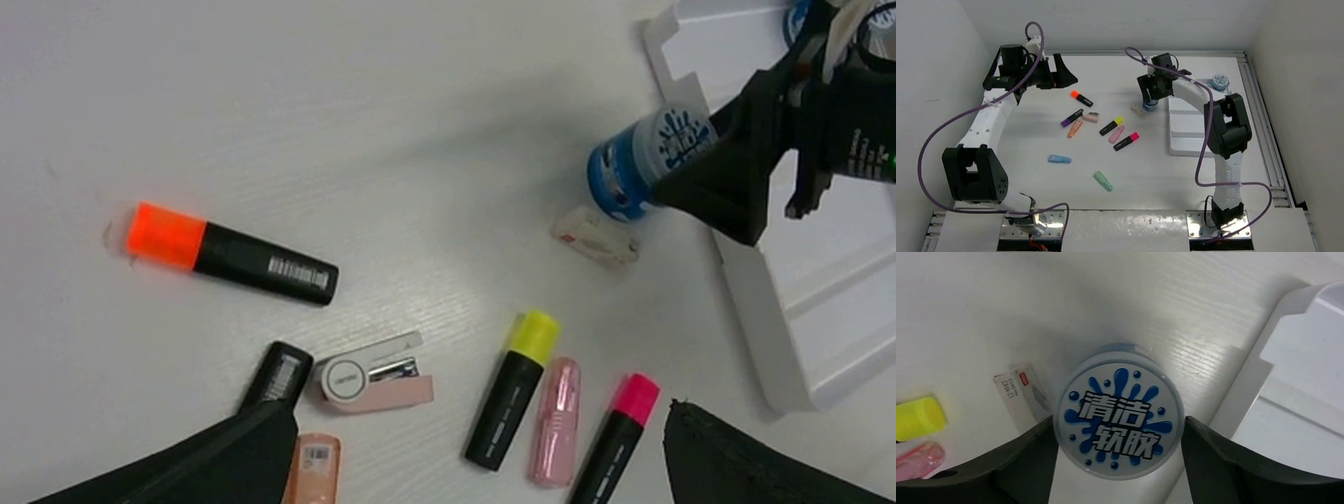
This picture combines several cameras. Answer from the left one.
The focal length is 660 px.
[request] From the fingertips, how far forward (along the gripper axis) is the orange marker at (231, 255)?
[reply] Approx. 16.7 centimetres
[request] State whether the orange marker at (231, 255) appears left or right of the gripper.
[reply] Left
